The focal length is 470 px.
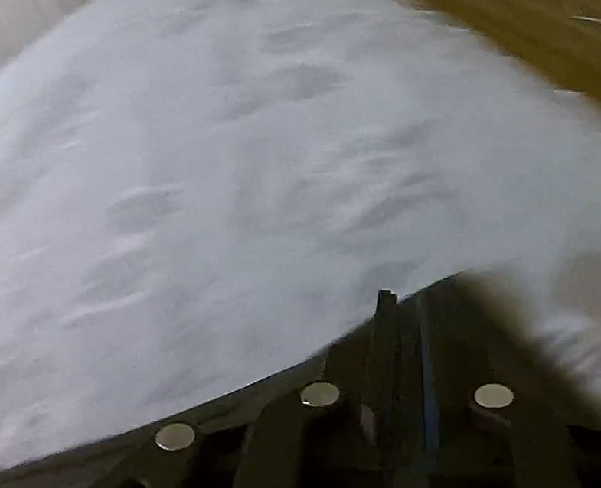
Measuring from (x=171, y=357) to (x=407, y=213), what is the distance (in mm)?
138

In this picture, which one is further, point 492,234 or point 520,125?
point 520,125

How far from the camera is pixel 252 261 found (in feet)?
0.804

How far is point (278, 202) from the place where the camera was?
0.263 meters

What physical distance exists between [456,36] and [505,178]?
0.147 meters

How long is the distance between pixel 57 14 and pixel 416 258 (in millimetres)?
2186

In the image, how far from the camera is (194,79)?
0.423m

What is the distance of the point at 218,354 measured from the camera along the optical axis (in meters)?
0.218

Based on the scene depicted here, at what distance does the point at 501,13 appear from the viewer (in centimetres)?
108.7

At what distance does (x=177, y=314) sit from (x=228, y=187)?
0.291 feet

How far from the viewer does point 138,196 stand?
0.334 m

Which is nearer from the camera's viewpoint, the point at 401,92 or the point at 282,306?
the point at 282,306

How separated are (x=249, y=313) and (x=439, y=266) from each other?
92 mm

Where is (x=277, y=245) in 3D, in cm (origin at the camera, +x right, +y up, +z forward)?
(-1.2, -0.1, 24.3)

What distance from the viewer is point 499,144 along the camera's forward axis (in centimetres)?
21.8

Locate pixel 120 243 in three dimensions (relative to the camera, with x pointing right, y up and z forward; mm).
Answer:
(-125, -3, 309)

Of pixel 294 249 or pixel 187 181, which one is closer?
pixel 294 249

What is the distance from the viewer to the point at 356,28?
35.4cm

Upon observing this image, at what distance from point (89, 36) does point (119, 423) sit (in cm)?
84.1

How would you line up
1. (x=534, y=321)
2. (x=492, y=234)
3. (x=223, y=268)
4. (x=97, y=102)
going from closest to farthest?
(x=534, y=321) < (x=492, y=234) < (x=223, y=268) < (x=97, y=102)

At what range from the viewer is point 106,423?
223mm

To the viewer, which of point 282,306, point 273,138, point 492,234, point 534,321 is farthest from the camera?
point 273,138

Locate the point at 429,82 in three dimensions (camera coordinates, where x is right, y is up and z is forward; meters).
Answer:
(0.078, 0.099, 0.271)
